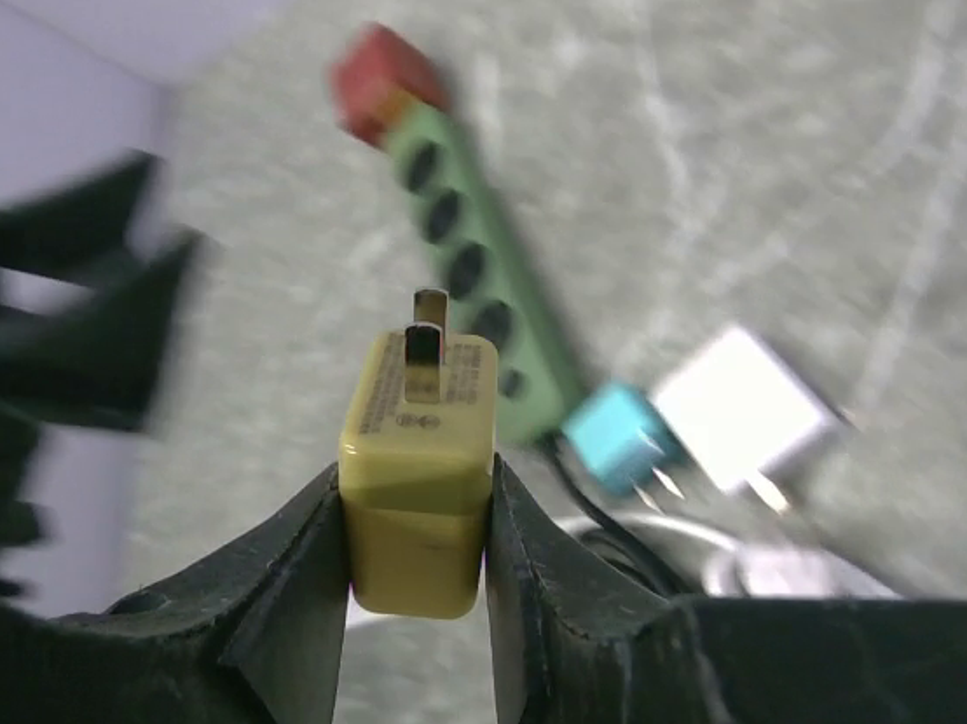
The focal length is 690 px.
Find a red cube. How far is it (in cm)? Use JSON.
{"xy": [384, 74], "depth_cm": 44.0}
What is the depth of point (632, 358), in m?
0.359
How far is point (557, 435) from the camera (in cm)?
37.3
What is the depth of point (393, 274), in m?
0.489
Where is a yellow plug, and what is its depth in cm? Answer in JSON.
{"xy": [419, 428], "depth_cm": 11.9}
